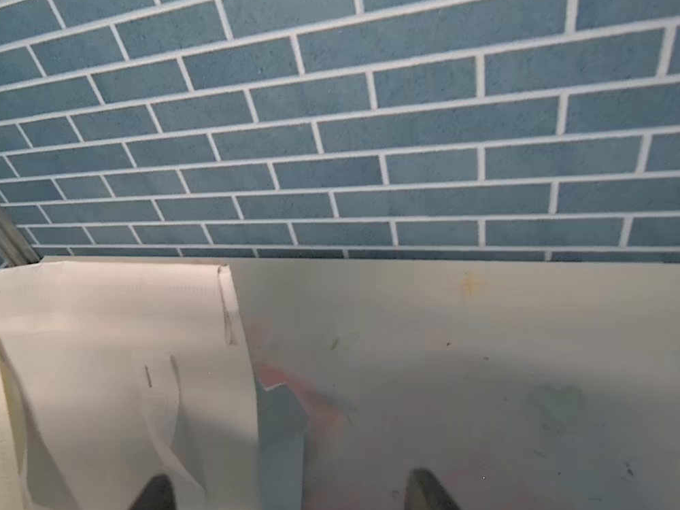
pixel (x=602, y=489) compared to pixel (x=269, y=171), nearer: Pixel (x=602, y=489)
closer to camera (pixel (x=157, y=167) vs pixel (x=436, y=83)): Pixel (x=436, y=83)
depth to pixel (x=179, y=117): 498 mm
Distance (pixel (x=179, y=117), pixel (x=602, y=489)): 491 mm
